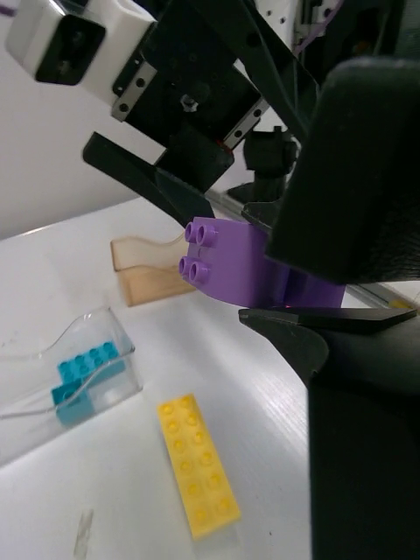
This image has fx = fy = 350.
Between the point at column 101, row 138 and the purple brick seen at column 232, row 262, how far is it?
15.2 cm

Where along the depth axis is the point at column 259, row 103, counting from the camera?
24.4 cm

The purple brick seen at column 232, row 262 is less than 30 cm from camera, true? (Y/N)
Y

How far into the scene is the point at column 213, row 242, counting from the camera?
14.0 cm

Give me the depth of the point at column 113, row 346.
38.5 cm

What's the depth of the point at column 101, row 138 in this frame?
22.5 cm

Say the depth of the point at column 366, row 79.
3.3 cm

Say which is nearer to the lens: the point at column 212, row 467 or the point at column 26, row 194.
the point at column 212, row 467

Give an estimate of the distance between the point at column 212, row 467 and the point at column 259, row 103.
25.5 cm

